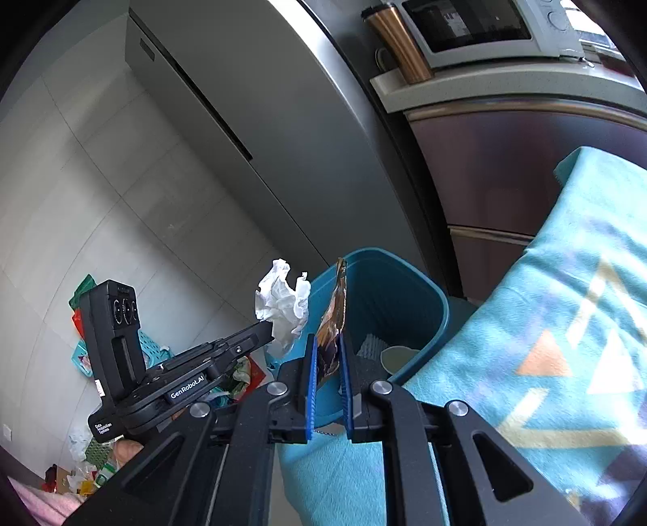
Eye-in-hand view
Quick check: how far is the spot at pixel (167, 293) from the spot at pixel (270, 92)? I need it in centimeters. 102.2 cm
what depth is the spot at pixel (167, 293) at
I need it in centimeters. 105.6 cm
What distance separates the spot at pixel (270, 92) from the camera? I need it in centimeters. 45.7 cm
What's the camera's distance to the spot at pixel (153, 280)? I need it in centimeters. 100.1 cm
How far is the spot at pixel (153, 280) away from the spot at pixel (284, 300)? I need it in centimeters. 112.5 cm
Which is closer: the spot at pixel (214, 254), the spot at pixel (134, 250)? the spot at pixel (134, 250)
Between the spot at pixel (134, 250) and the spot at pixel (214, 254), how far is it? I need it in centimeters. 43.2 cm
